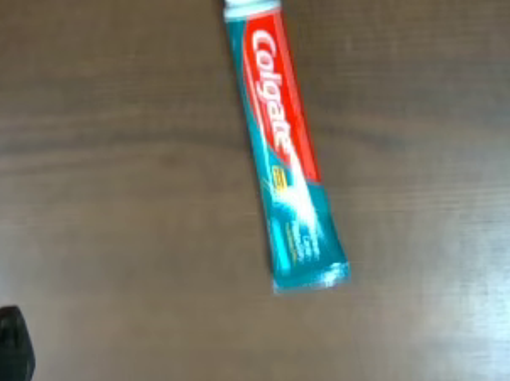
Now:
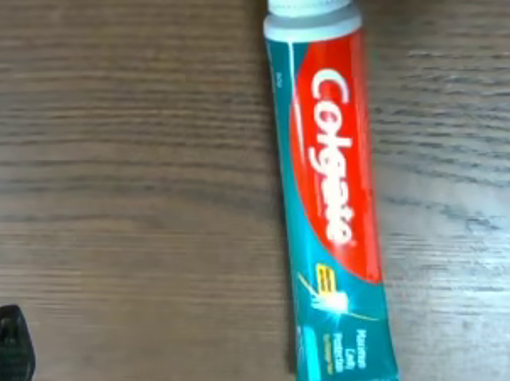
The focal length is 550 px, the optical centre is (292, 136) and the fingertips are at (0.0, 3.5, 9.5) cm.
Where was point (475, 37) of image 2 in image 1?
[359, 12]
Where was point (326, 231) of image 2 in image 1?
[274, 140]
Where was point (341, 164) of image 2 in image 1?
[277, 91]
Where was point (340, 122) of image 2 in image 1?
[272, 63]
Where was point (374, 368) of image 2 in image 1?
[326, 254]
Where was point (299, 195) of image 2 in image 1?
[254, 116]
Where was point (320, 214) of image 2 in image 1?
[269, 129]
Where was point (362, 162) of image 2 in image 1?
[292, 91]
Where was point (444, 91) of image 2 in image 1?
[345, 48]
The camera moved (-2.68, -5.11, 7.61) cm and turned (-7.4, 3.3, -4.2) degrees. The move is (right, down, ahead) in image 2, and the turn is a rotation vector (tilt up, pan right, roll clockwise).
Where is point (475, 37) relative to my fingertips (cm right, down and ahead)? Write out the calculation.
Match in image 1: (359, 12)
Lens distortion: small
Corrected for the turn = (359, 12) rotated by (7.4, -3.3, 4.2) degrees = (341, -60)
Disparity in x = 341 − 475 = -134 px
Pixels from centre = 341 − 292 = 49 px
Depth = (focal length × move right − pixels from centre × move ahead) / disparity = (550 × (-2.68) − 49 × 7.61) / (-134) = (-1474 − 372.89) / (-134) = -1846.89 / (-134) = 13.8 cm
Right of the camera = (x − centre x) × depth / focal length = (475 − 292) × 13.8 / 550 = 4.6 cm
Down from the camera = (y − centre y) × depth / focal length = (37 − 136) × 13.8 / 550 = -2.5 cm
Offset = (right, down, depth) − fingertips = (4.6, -2.5, 13.8) − (0.0, 3.5, 9.5) = (4.6, -6.0, 4.3) cm
If I closed now, would that point be between the fingertips? no
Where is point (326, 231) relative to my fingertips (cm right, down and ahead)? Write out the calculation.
Match in image 1: (274, 140)
Lens distortion: small
Corrected for the turn = (274, 140) rotated by (7.4, -3.3, 4.2) degrees = (244, 66)
Disparity in y = 66 − 231 = -165 px
Pixels from centre = 66 − 136 = -70 px
Depth = (focal length × move down − pixels from centre × move ahead) / disparity = (550 × (-5.11) − (-70) × 7.61) / (-165) = (-2810.5 − (-532.7)) / (-165) = -2277.8 / (-165) = 13.8 cm
Right of the camera = (x − centre x) × depth / focal length = (326 − 292) × 13.8 / 550 = 0.9 cm
Down from the camera = (y − centre y) × depth / focal length = (231 − 136) × 13.8 / 550 = 2.4 cm
Offset = (right, down, depth) − fingertips = (0.9, 2.4, 13.8) − (0.0, 3.5, 9.5) = (0.9, -1.1, 4.3) cm
If I closed now, would that point be between the fingertips? no
